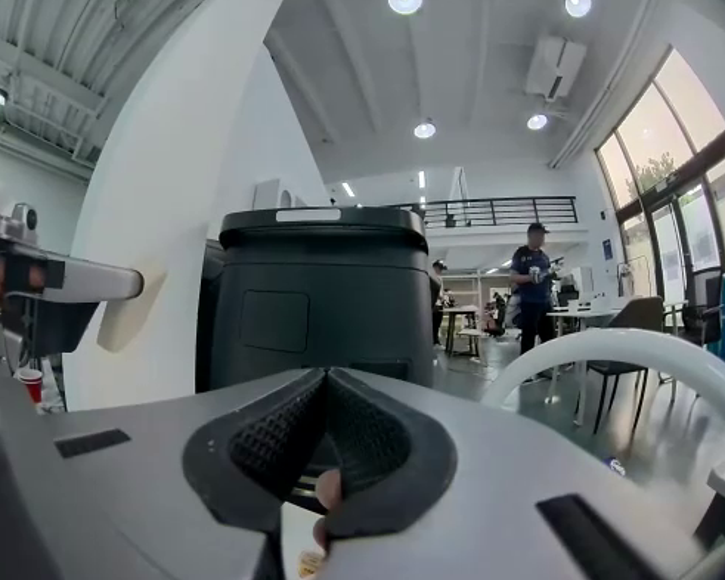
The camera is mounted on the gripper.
[request] Of point <331, 427> and point <319, 359>, which has the smaller depth? Tell me briefly.
[reply] The nearer one is point <331, 427>.
[request] If you stretched a string from point <250, 235> straight to point <344, 124>, how long would it be? Tell me briefly.
[reply] It's about 225.4 inches.
[request] Check whether point <344, 124> lies at a greater depth than point <297, 239>.
[reply] Yes.
[request] depth of point <250, 235>
Tell me briefly.
[reply] Its depth is about 17.4 inches.
[request] Need depth of point <138, 120> from the camera. Tell me briefly.
[reply] Maybe 8.0 inches.
[request] Depth estimate for point <259, 388>, please. Tell me briefly.
[reply] Close to 3.3 inches.
